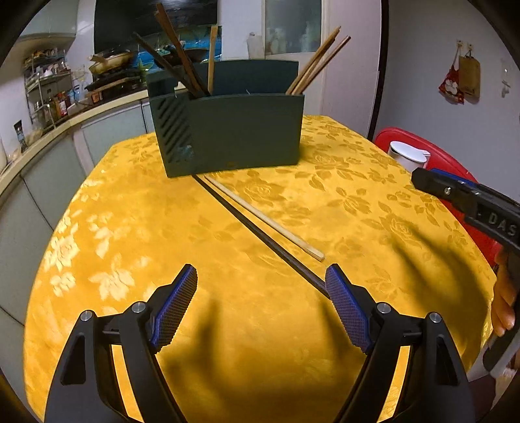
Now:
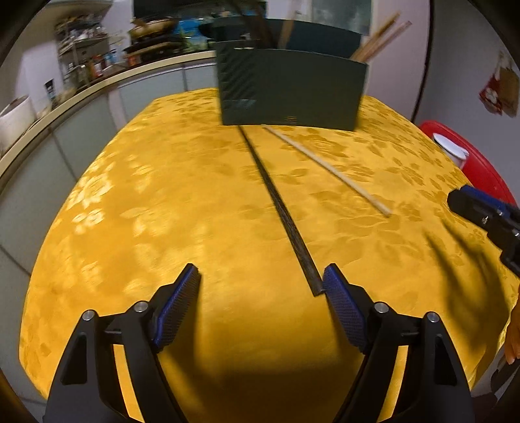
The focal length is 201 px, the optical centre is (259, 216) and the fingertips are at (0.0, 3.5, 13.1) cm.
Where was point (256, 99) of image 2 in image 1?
[194, 151]
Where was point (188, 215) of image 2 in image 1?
[140, 280]
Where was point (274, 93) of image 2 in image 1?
[210, 143]
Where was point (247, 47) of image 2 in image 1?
[179, 100]
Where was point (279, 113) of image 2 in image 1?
[219, 161]
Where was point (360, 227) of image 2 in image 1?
[290, 277]
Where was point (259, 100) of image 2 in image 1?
[197, 151]
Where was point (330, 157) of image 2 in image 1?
[266, 204]
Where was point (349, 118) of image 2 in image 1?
[291, 153]
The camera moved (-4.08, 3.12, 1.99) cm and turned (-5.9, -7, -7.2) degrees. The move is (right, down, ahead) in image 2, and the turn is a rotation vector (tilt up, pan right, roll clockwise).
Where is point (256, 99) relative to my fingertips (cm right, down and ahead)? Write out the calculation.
In image 1: (194, 151)
Lens distortion: too large to triangulate
Depth ≈ 24.1 cm
Right of the camera ≈ -0.3 cm
Down from the camera ≈ -15.8 cm
From the fingertips = (right, down, depth) − fingertips = (-0.3, -15.8, 24.1) − (0.0, 3.5, 13.1) = (-0.3, -19.3, 11.0) cm
Between the fingers? no
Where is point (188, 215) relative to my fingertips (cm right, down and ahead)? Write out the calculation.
In image 1: (140, 280)
Lens distortion: too large to triangulate
Depth ≈ 15.7 cm
Right of the camera ≈ -5.8 cm
Down from the camera ≈ -0.1 cm
From the fingertips = (right, down, depth) − fingertips = (-5.8, -0.1, 15.7) − (0.0, 3.5, 13.1) = (-5.8, -3.6, 2.6) cm
Between the fingers? no
